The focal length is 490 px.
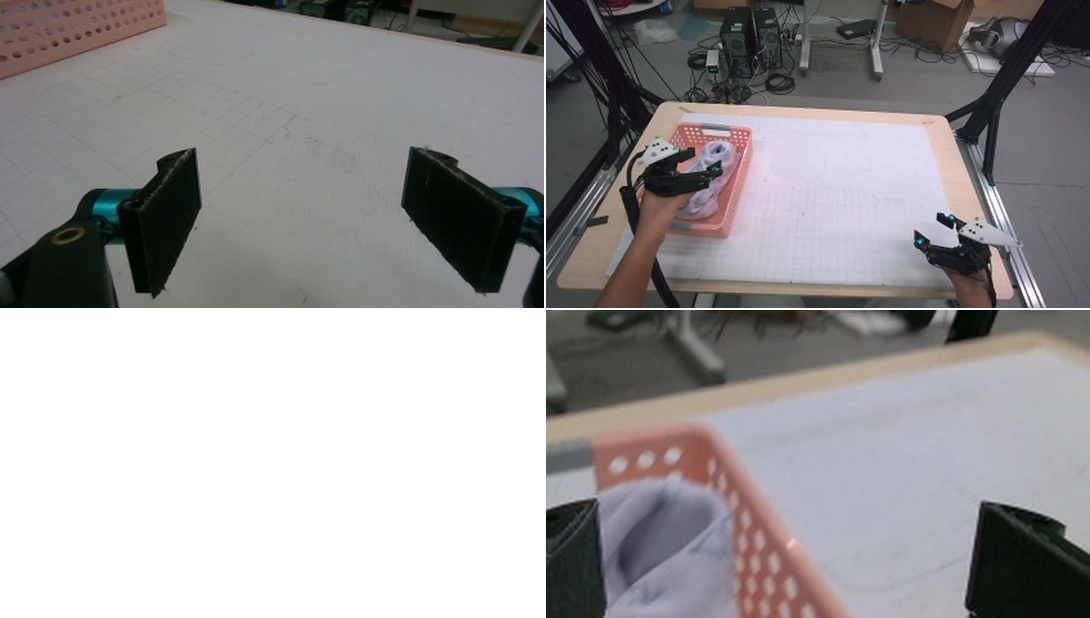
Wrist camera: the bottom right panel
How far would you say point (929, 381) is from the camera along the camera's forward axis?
1.830 ft

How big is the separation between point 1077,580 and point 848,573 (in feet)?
0.789

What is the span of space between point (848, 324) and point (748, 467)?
2.174 meters

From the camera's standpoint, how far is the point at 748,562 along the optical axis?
24.4 centimetres

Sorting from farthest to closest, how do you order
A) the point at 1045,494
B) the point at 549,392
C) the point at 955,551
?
the point at 549,392 > the point at 1045,494 > the point at 955,551

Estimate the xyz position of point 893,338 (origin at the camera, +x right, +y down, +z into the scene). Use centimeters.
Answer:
(33.5, -57.3, 240.0)

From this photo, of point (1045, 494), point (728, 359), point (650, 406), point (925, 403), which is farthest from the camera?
point (728, 359)

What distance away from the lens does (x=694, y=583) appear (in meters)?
0.175

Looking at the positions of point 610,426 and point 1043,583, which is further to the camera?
point 610,426

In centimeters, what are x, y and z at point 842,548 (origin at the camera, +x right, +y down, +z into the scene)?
(1.5, 5.7, 32.9)

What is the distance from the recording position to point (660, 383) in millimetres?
1766

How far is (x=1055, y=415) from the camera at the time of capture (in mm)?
534

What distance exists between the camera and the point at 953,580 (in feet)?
1.057

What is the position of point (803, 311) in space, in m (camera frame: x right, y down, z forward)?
(-0.082, -0.733, 2.456)

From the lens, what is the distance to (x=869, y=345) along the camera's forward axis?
2.307 metres

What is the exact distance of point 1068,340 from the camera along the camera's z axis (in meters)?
2.644

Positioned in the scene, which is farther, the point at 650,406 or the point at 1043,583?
the point at 650,406

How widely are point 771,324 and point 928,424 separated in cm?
199.8

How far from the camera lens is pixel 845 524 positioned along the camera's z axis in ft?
1.146

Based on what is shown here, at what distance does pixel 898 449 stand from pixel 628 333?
76.23 inches

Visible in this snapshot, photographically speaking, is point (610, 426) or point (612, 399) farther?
point (612, 399)

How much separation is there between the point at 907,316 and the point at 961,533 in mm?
2304

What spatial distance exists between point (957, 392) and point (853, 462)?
189mm
